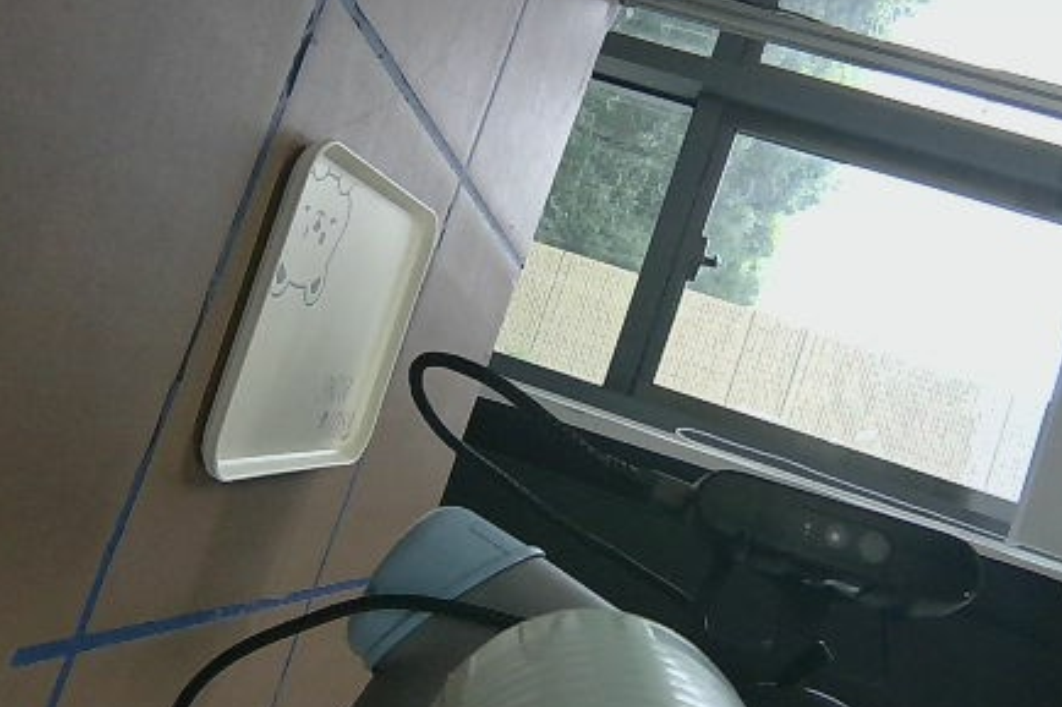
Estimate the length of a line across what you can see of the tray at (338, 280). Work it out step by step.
Physical size: about 22.4 cm
Opposite edges: (274, 472), (374, 170)
Size in the image = sqrt((374 - 274)^2 + (472 - 170)^2) = 318 px
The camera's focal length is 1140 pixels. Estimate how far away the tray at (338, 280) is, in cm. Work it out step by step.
Depth = focal length * physical size / size in the image = 1140 * 22.4 / 318 = 80.3 cm
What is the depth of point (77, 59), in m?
0.45
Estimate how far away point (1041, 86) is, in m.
1.39
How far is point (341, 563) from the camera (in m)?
1.06
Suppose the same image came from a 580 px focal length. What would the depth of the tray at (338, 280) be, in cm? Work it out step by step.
Depth = focal length * physical size / size in the image = 580 * 22.4 / 318 = 40.9 cm
